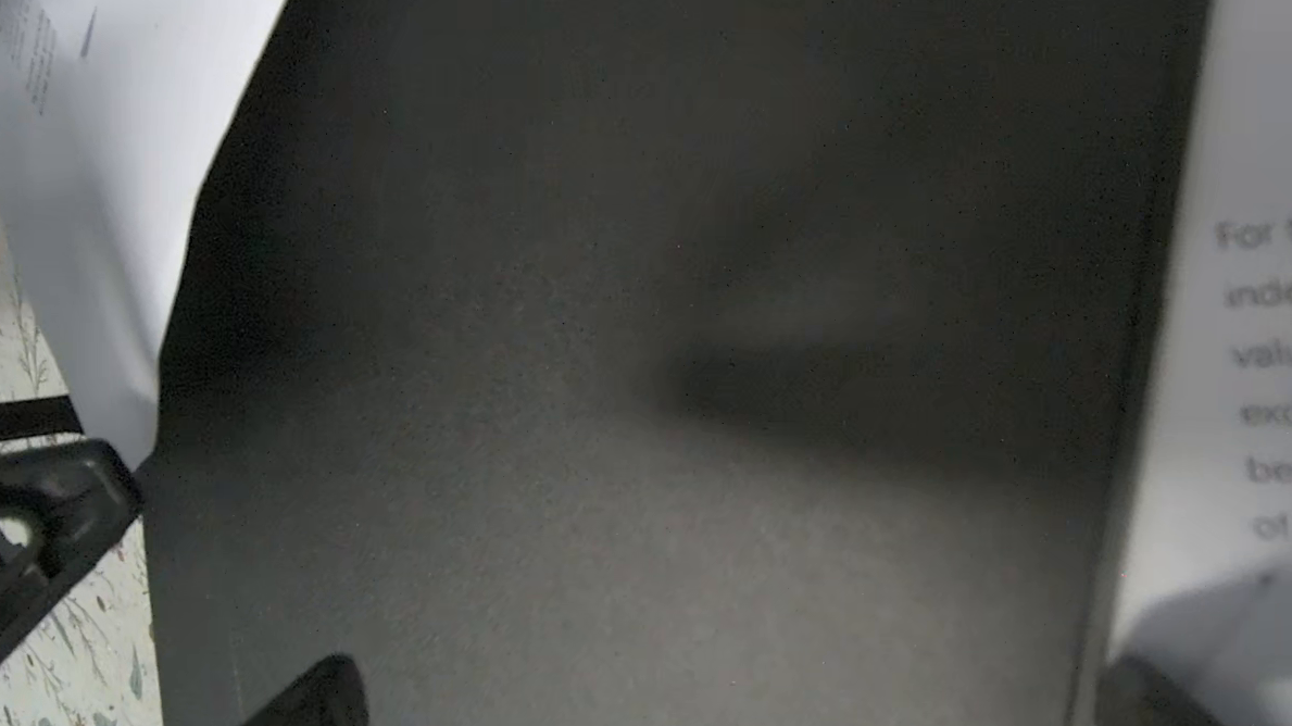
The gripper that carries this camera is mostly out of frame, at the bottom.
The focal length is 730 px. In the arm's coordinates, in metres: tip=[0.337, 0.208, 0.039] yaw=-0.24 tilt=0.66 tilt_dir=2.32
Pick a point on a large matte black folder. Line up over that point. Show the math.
Large matte black folder: pixel (665, 323)
Where the gripper would land: (822, 597)
Offset right in the picture ≈ -0.028 m
Offset up in the picture ≈ 0.040 m
Picture right, in the arm's axes = (cos(yaw), sin(yaw)) = (cos(-0.24), sin(-0.24)) = (0.971, -0.238)
Picture up, in the arm's axes = (-sin(yaw), cos(yaw)) = (0.238, 0.971)
Move = offset right × picture right + offset up × picture up = -0.028 × (0.971, -0.238) + 0.040 × (0.238, 0.971) = (-0.018, 0.046) m
New position = tip + move = (0.337, 0.208) + (-0.018, 0.046) = (0.319, 0.254) m
Distance to move = √((-0.018)² + 0.046²) = 0.049 m
Lined up before the move (within 0.02 m)? 0.049 ≥ 0.02, so no
